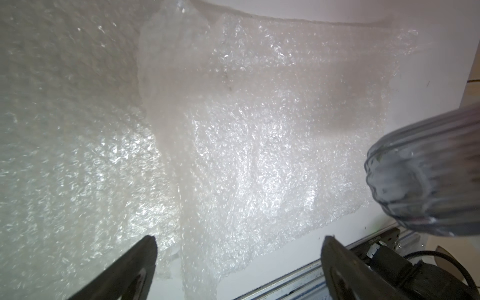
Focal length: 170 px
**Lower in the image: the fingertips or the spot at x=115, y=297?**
The spot at x=115, y=297

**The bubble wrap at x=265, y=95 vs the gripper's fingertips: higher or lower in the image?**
Higher

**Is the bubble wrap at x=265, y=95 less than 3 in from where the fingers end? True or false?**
False

